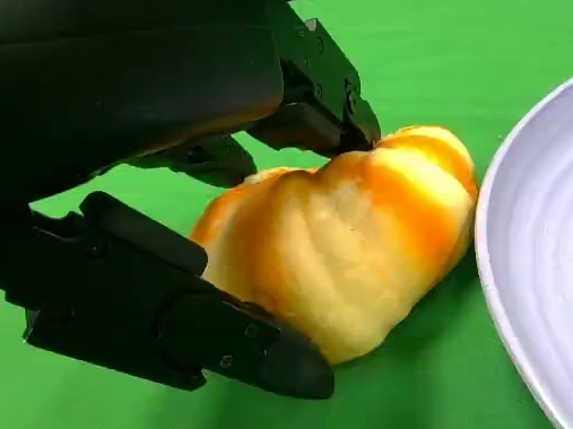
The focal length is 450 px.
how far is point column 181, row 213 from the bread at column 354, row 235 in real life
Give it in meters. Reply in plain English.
In the real scene, the bread at column 354, row 235 and point column 181, row 213 are separated by 0.143 meters, point to point.
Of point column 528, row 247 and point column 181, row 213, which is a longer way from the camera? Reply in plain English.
Out of point column 528, row 247 and point column 181, row 213, the one further from the camera is point column 181, row 213.
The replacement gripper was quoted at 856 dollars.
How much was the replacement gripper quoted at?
856 dollars
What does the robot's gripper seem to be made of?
It seems to be made of hard black plastic or metal.
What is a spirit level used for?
It is used to check whether a surface is level or upright.
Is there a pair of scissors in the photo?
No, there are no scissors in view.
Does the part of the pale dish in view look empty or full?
Empty
